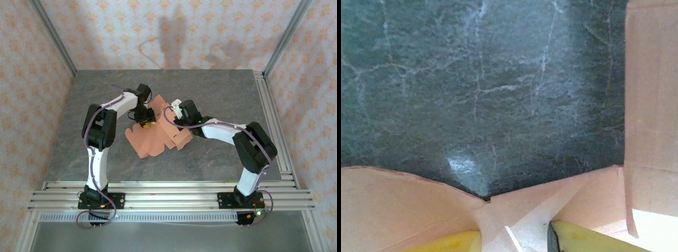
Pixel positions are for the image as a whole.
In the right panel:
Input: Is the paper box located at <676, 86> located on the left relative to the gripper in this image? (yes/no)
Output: No.
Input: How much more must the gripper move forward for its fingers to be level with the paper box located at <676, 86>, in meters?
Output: 0.006
